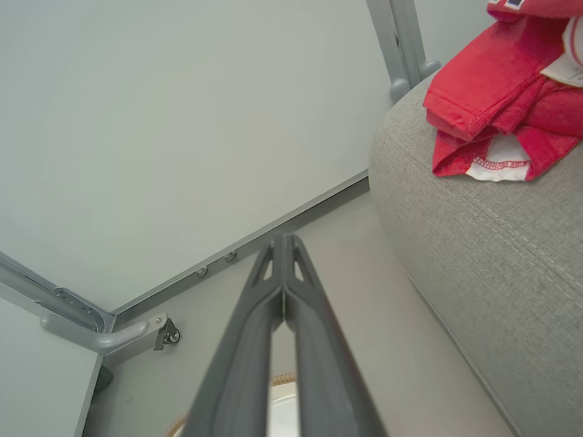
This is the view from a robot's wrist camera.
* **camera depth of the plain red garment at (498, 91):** 20.5 cm
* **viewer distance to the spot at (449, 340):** 47.0 cm
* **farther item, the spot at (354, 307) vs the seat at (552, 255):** the spot at (354, 307)
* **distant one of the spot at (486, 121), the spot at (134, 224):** the spot at (134, 224)
